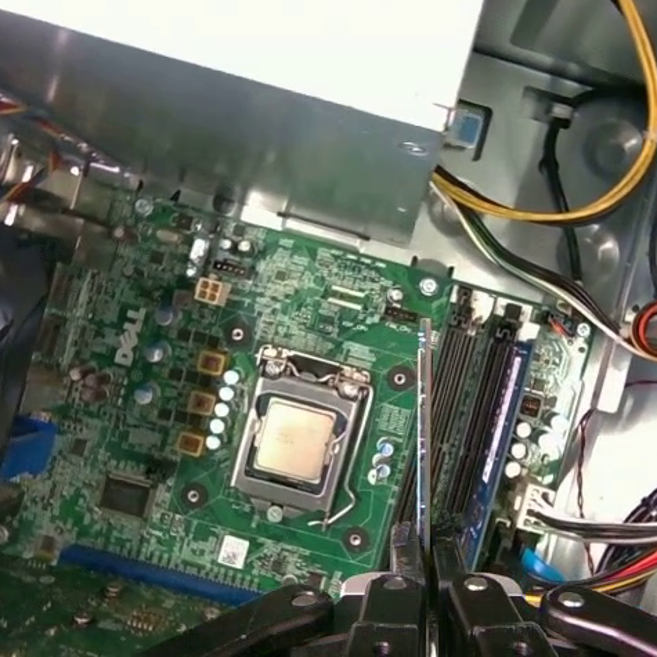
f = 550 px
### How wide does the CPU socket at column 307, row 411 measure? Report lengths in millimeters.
Roughly 50mm.

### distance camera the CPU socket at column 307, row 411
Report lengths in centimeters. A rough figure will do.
Roughly 24cm.

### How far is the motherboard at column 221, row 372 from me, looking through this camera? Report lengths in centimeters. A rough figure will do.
Roughly 24cm.

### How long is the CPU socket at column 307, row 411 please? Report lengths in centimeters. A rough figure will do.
Roughly 7cm.

